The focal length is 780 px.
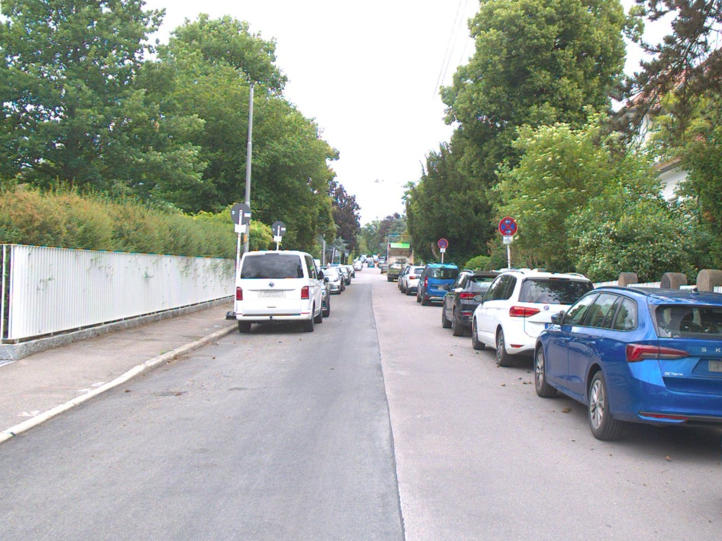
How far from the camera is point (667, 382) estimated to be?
6.61 metres

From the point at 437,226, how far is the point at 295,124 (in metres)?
19.1

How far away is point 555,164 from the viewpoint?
23.1 m

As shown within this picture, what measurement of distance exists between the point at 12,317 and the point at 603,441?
9.72 m

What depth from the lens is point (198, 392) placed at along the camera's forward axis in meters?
10.1

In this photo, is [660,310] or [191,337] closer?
[660,310]

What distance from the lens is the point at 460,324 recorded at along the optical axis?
19.4 metres

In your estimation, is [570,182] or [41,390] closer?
[41,390]

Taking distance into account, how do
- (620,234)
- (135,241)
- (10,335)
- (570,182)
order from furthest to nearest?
(570,182) > (620,234) > (135,241) > (10,335)

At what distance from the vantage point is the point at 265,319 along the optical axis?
739 inches

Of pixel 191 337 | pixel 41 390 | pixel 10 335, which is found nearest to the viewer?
pixel 41 390

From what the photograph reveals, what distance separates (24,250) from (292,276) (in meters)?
7.38

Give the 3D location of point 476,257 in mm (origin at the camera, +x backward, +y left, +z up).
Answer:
(-57691, -8669, 948)

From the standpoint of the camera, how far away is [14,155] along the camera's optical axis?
2407cm

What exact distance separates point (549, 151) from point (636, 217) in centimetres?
391

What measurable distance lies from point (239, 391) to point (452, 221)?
1897 inches

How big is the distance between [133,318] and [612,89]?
11572 millimetres

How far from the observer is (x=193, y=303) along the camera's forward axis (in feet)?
79.7

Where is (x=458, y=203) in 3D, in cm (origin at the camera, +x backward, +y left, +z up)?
(-5638, -713, 468)

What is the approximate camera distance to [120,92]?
2742 cm

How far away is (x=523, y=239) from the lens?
951 inches

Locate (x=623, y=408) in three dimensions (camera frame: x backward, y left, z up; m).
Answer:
(-7.02, -2.41, -1.22)

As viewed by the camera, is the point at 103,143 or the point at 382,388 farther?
the point at 103,143
